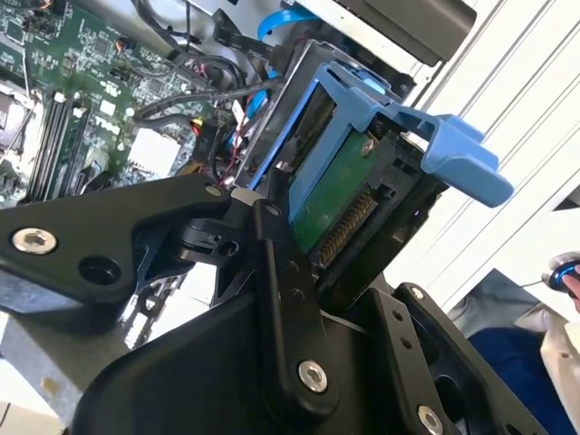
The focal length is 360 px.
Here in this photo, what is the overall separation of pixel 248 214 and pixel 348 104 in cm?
5.4

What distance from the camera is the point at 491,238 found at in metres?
0.455

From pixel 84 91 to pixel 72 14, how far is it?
0.069 metres

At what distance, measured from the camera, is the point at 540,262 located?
0.583m

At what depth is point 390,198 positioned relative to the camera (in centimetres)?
9.9

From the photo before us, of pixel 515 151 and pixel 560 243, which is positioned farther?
pixel 560 243

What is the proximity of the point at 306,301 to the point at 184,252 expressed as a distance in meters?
0.041

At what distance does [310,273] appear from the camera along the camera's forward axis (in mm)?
94

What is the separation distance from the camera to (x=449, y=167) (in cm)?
8.5

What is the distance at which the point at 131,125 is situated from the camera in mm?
377

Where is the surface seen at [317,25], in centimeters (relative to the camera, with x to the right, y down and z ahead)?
(1.8, -11.8, 22.2)

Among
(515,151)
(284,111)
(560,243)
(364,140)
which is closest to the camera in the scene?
(364,140)

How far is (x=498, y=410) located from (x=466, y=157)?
6.1 centimetres

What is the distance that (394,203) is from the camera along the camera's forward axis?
9.9cm

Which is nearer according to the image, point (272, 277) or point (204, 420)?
point (204, 420)

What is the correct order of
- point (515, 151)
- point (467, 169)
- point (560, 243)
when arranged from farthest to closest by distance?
point (560, 243) → point (515, 151) → point (467, 169)

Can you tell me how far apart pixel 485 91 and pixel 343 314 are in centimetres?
35.7

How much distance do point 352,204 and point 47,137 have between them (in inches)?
15.34

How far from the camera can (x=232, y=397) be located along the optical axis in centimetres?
6.3

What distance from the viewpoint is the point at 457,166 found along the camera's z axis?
0.277 ft

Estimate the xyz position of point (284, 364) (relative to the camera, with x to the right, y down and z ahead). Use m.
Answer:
(-0.001, 0.027, 0.065)

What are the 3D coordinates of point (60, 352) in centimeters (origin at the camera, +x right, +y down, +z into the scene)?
(-3.9, 2.3, 6.0)

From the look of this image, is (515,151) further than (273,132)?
Yes
